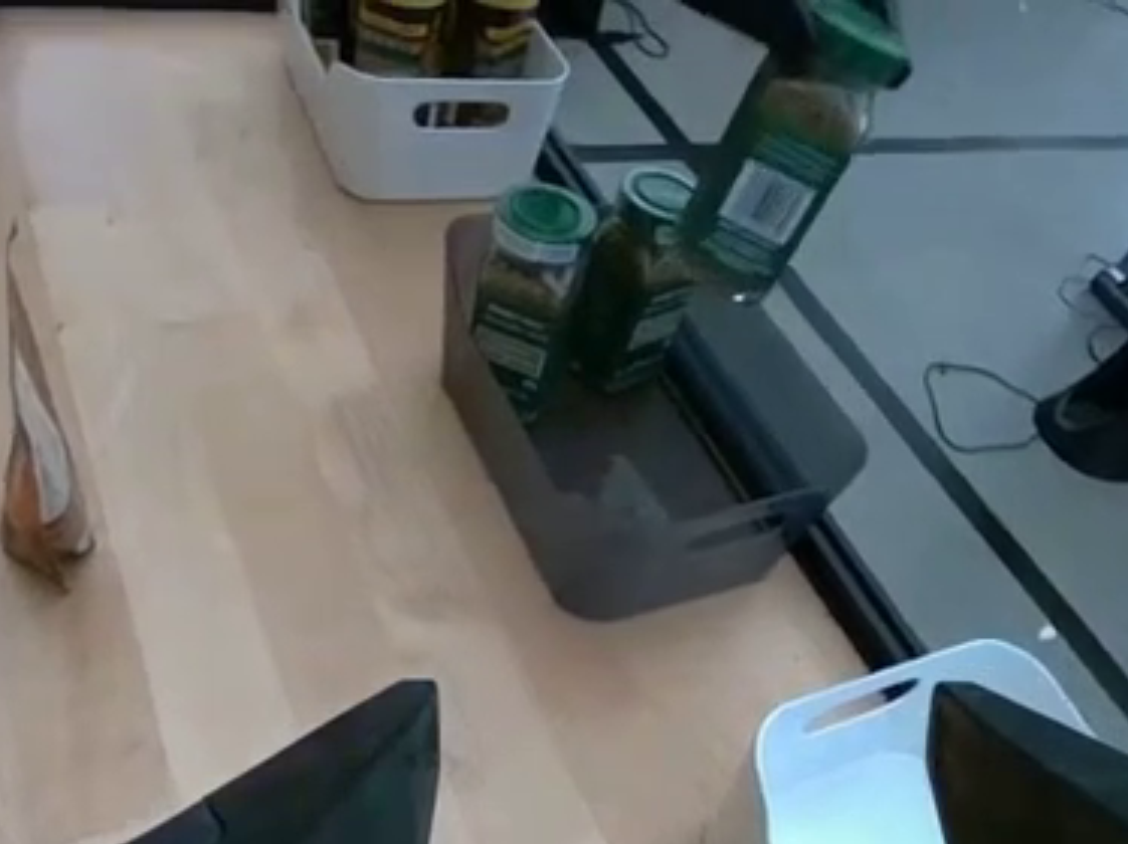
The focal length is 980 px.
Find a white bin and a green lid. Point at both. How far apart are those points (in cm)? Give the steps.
White bin: at (399, 161), depth ≈ 56.1 cm
Green lid: at (864, 58), depth ≈ 33.5 cm
Gap in the image plane ≈ 21.1 cm
Depth gap = 56.1 - 33.5 = 22.6 cm
Distance = √(gap in the image plane² + depth gap²) = √(21.1² + 22.6²) = 30.9 cm
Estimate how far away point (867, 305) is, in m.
2.21
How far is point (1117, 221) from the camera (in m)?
2.80
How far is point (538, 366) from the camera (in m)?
0.46
